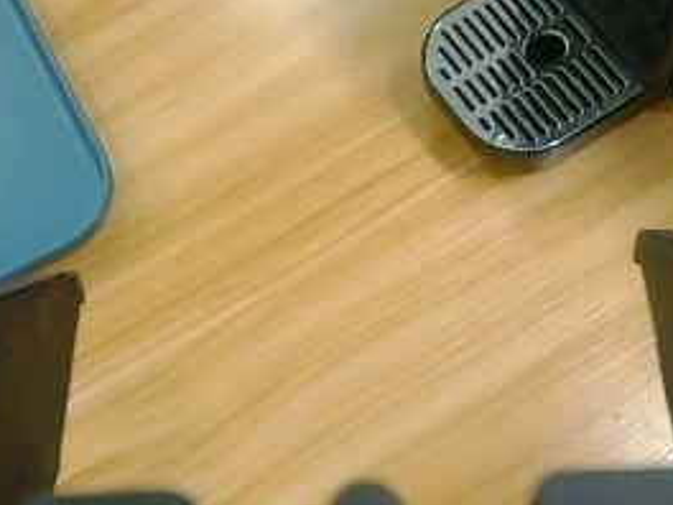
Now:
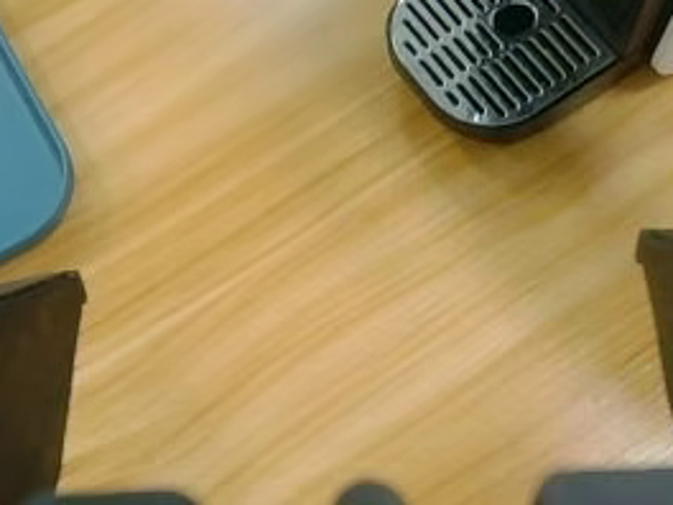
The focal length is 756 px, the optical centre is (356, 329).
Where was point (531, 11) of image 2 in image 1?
[562, 41]
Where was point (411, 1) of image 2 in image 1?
[446, 29]
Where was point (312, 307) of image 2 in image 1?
[341, 319]
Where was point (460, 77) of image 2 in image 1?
[492, 104]
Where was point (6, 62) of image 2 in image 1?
[51, 74]
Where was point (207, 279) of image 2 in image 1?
[239, 289]
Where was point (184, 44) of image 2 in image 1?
[223, 62]
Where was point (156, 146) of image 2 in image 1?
[193, 159]
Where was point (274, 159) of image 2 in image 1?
[307, 175]
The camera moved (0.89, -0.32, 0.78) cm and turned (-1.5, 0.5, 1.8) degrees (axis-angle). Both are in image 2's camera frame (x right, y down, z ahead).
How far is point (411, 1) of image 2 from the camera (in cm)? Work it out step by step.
Same point in image 1: (446, 29)
Lens distortion: small
Corrected for the turn = (446, 29) rotated by (1.5, -0.5, -1.8) degrees = (430, 4)
Parallax in x = 430 - 411 = 19 px
Pixels from centre = 430 - 356 = 74 px
Depth = (focal length * move right - pixels from centre * move ahead) / parallax = (756 * 0.89 - 74 * 0.78) / 19 = (672.84 - 57.72) / 19 = 615.12 / 19 = 32.4 cm
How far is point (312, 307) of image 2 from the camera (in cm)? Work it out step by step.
Same point in image 1: (341, 319)
Lens distortion: small
Corrected for the turn = (341, 319) rotated by (1.5, -0.5, -1.8) degrees = (334, 300)
Parallax in x = 334 - 312 = 22 px
Pixels from centre = 334 - 356 = -22 px
Depth = (focal length * move right - pixels from centre * move ahead) / parallax = (756 * 0.89 - (-22) * 0.78) / 22 = (672.84 - (-17.16)) / 22 = 690 / 22 = 31.4 cm
